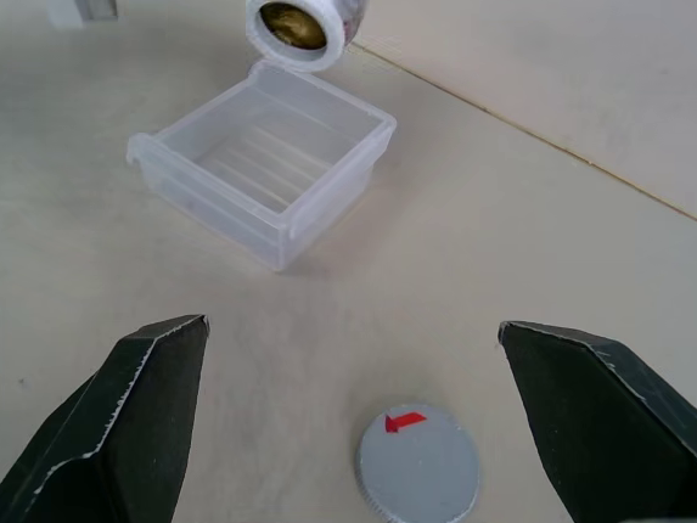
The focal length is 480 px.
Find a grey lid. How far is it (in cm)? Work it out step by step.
Position in the image: (416, 459)
Opposite edges: (357, 468), (478, 468)
Size in the image = 478 - 357 = 121 px
True size ≈ 5.0 cm
Distance = focal length · true size / size in the image = 480 · 5.0 / 121 = 19.8 cm
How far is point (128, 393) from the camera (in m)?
0.065
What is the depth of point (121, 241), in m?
0.244
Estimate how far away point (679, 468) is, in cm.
5.9
